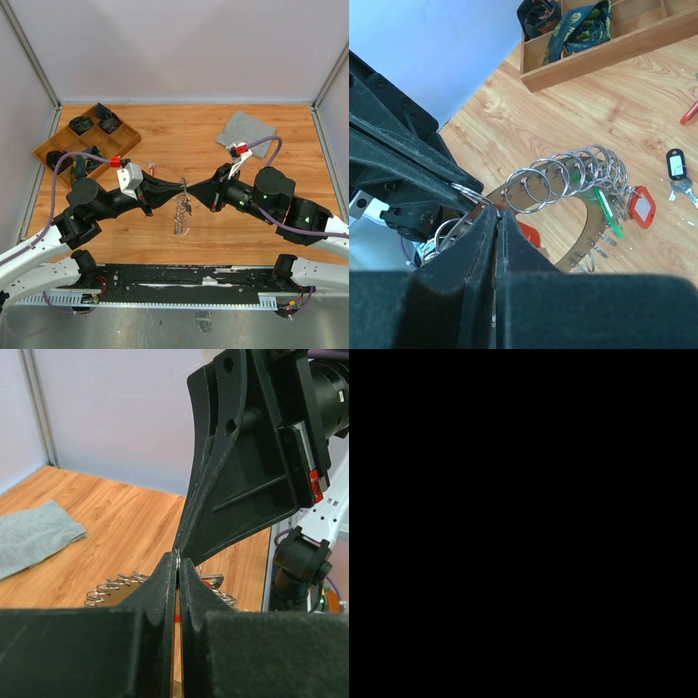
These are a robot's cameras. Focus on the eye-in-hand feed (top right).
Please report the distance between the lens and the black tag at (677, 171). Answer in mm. Looks like 450 mm.
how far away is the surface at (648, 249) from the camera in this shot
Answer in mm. The camera is 432 mm from the surface at (648, 249).
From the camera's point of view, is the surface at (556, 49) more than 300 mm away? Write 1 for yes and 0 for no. 1
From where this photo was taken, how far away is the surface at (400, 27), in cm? 65.7 cm from the camera.
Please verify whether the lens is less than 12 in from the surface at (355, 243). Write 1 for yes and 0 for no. 0
